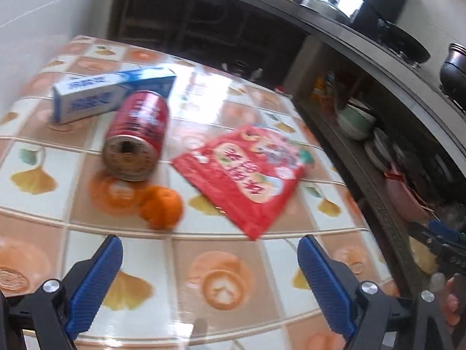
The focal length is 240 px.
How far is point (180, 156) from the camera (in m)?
0.307
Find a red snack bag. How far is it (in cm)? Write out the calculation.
Position in the image: (248, 171)
Endpoints: (214, 138), (285, 203)
Size in pixels = √((285 − 214)² + (203 − 138)²) = 96 px
Real size ≈ 14.3 cm
Distance from the camera = focal length × real size ÷ size in pixels = 240 × 14.3 ÷ 96 = 35.8 cm
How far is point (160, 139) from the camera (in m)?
0.241
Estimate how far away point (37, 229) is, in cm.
17.4
